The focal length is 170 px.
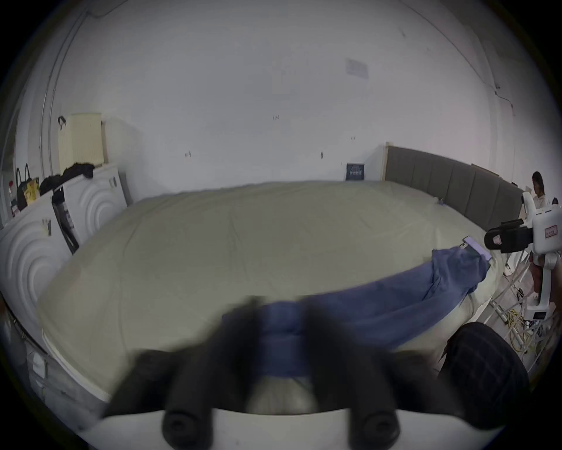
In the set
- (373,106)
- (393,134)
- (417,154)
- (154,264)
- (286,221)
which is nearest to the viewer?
(154,264)

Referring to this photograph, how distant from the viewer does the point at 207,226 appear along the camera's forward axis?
55.2cm

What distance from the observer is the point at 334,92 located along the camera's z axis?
0.933 metres

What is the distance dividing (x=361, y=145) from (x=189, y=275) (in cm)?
141.1

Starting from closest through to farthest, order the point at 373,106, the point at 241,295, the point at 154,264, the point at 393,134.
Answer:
the point at 241,295 → the point at 154,264 → the point at 373,106 → the point at 393,134

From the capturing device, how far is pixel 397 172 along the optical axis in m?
1.039

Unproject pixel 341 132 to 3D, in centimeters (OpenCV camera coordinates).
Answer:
(45.8, -70.9, 108.7)

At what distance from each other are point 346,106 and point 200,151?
3.702 ft

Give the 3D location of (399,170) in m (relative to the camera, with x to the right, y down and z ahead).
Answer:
(0.898, -0.414, 1.008)

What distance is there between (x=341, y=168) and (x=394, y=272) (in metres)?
1.073

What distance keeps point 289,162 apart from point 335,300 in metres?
1.064

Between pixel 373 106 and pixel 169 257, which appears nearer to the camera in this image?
pixel 169 257

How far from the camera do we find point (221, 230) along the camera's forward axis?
53.0 centimetres

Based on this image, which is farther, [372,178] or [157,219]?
[372,178]

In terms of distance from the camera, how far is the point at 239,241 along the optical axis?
0.469 metres

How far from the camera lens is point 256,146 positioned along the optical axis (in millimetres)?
1055

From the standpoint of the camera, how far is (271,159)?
111.6 cm

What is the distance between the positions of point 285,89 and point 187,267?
119.5cm

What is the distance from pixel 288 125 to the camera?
3.348ft

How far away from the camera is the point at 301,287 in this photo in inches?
12.71

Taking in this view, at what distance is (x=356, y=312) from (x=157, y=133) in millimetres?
1445

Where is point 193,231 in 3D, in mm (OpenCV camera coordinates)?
(-300, 21, 522)

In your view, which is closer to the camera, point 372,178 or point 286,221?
point 286,221
